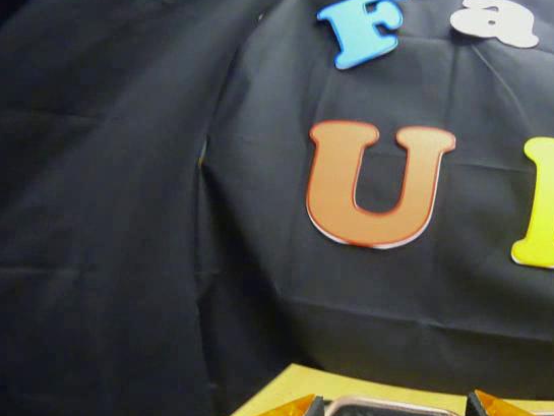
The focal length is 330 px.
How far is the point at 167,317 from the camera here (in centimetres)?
62.4

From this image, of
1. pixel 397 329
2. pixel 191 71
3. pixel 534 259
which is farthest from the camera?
pixel 191 71

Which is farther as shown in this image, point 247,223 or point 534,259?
point 247,223

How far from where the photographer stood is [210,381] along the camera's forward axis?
2.235ft

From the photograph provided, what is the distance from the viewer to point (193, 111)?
0.666m

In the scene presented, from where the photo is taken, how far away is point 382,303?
0.553 meters

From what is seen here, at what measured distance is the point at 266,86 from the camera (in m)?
0.690

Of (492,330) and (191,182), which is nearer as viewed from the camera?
(492,330)

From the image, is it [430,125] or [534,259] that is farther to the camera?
[430,125]

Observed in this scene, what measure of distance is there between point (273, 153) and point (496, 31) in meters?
0.585

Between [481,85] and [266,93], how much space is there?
1.477ft

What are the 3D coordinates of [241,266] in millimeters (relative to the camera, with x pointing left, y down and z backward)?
(79, 136, -677)

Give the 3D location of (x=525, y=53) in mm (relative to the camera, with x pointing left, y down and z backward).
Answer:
(-468, -421, -474)

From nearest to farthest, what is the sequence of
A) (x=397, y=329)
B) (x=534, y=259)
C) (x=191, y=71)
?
1. (x=534, y=259)
2. (x=397, y=329)
3. (x=191, y=71)

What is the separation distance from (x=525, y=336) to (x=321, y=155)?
56.7 cm

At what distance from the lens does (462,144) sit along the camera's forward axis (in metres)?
0.522

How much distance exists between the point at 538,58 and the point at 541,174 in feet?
1.048

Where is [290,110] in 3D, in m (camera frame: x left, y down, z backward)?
(-0.014, -0.238, -0.676)

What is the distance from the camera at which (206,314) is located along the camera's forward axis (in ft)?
2.254

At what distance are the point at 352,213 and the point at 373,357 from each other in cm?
33.0

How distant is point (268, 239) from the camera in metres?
0.649

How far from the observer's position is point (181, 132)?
2.132 ft

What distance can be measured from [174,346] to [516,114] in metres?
0.885
